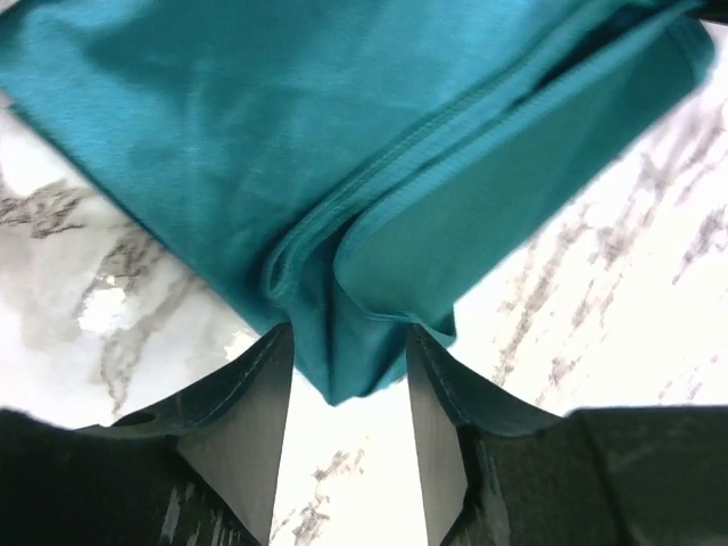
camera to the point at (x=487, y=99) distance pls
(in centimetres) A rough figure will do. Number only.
18
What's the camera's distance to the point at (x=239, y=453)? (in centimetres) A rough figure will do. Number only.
9
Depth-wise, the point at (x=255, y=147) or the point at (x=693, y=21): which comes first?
point at (x=255, y=147)
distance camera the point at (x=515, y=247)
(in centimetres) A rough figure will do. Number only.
22
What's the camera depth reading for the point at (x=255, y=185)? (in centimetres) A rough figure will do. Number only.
15
